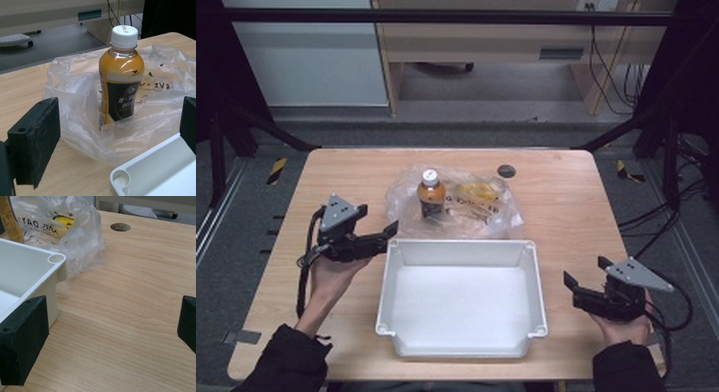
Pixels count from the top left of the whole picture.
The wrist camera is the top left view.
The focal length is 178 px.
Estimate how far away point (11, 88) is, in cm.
37.7
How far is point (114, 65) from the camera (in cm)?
20.8
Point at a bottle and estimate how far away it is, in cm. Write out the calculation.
Location: (122, 77)
Edge pixels: (100, 77), (142, 76)
Apparent size = √((142 - 100)² + (77 - 76)²) = 42 px
Actual size ≈ 5.3 cm
Distance from the camera = focal length × actual size / apparent size = 178 × 5.3 / 42 = 22.5 cm
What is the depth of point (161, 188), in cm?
23.2
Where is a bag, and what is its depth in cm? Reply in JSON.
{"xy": [181, 77], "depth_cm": 35.0}
